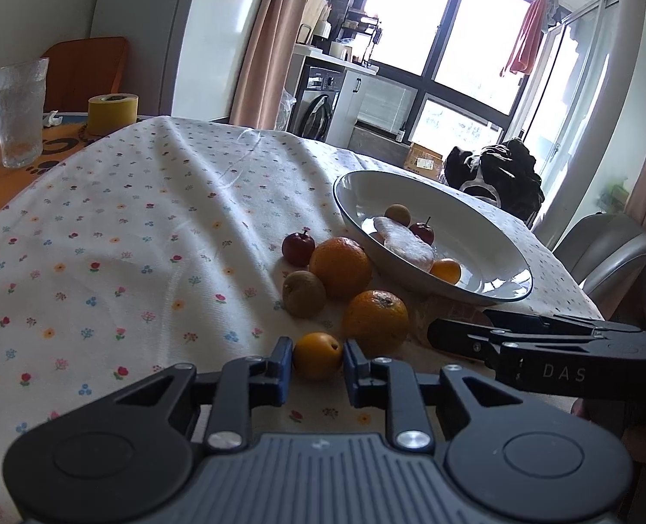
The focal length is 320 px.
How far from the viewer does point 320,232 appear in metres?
0.278

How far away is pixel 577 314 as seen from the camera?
311 millimetres

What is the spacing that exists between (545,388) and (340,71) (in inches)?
83.19

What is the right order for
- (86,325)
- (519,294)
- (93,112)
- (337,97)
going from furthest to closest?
(337,97), (93,112), (519,294), (86,325)

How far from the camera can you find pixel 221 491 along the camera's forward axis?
0.141 feet

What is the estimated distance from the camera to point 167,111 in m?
0.803

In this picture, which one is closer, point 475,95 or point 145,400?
point 145,400

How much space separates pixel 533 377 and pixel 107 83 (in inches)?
42.51

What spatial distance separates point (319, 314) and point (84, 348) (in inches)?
5.46

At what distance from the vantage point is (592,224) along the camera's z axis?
921 mm

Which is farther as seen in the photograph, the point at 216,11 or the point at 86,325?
the point at 216,11

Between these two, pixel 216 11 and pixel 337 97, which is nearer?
pixel 216 11

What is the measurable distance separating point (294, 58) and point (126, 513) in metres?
1.675

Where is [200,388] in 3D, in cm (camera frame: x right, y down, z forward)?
(-3.7, 3.8, 8.7)

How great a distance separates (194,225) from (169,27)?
0.852m

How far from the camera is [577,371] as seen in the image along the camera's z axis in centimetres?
9.8

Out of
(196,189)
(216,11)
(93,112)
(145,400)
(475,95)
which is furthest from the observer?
(475,95)

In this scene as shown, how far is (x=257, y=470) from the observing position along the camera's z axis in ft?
0.161

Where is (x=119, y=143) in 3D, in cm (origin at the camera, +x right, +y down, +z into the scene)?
(-24.1, -14.3, 30.9)

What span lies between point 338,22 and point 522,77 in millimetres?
1611

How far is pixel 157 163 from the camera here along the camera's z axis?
0.303 m

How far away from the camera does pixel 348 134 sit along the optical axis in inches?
101.40

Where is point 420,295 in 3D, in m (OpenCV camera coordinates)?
(0.071, 0.024, 0.226)
